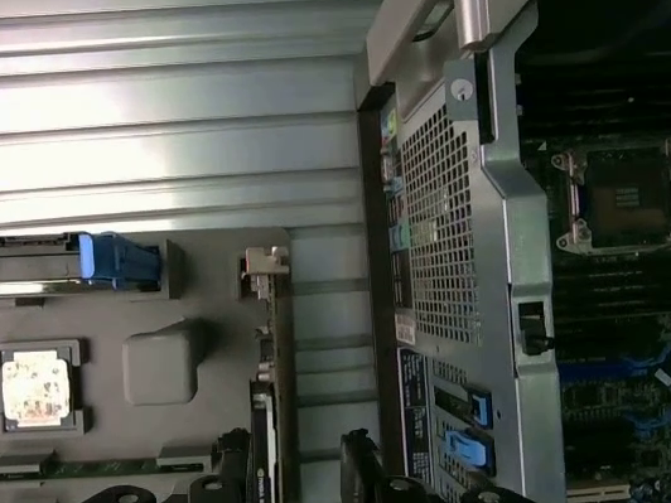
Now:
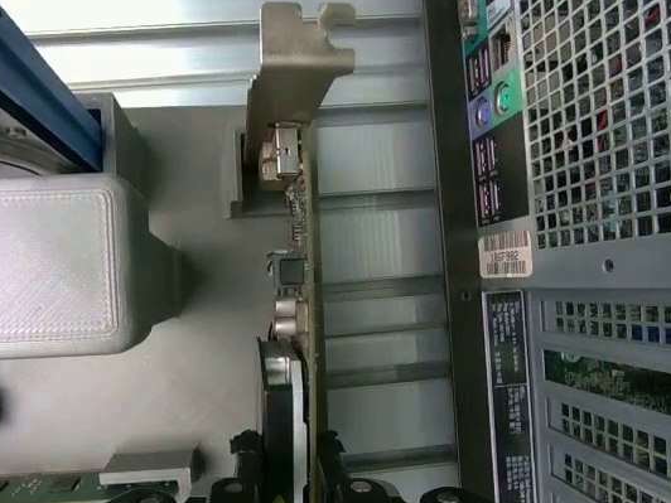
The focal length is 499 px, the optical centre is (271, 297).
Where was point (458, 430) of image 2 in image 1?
[382, 434]
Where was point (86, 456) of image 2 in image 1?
[145, 449]
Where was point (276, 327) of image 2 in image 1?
[259, 376]
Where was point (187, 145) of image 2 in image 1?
[209, 252]
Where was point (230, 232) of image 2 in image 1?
[236, 307]
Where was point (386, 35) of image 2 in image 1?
[338, 178]
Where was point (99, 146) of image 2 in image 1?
[158, 268]
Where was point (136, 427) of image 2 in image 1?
[177, 431]
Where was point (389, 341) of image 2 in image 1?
[339, 377]
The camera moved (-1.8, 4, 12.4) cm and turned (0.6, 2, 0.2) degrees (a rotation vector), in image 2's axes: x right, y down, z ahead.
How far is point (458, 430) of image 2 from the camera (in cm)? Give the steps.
Match in image 1: (382, 434)
Lens distortion: small
Corrected for the turn = (382, 434) rotated by (-0.6, -2, -0.2) degrees = (365, 438)
Disparity in x = 365 − 458 = -93 px
Pixels from centre = 365 − 271 = 94 px
Depth = (focal length × move right − pixels from centre × move ahead) / disparity = (499 × (-1.8) − 94 × 12.4) / (-93) = (-898.2 − 1165.6) / (-93) = -2063.8 / (-93) = 22.2 cm
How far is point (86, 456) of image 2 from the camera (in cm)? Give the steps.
Match in image 1: (145, 449)
Lens distortion: small
Corrected for the turn = (145, 449) rotated by (-0.6, -2, -0.2) degrees = (126, 457)
Disparity in x = 126 − 86 = 40 px
Pixels from centre = 126 − 271 = -145 px
Depth = (focal length × move right − pixels from centre × move ahead) / disparity = (499 × (-1.8) − (-145) × 12.4) / 40 = (-898.2 − (-1798)) / 40 = 899.8 / 40 = 22.5 cm
